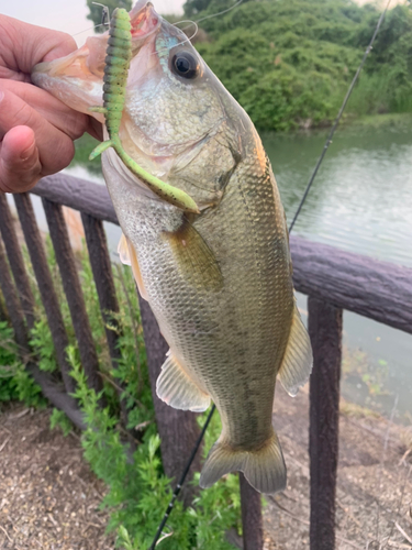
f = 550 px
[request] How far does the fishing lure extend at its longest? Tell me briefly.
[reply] It's 11.5 cm long.
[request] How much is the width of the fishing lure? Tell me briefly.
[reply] Looks like 1.7 cm.
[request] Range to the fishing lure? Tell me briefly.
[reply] 32.2 cm, roughly.
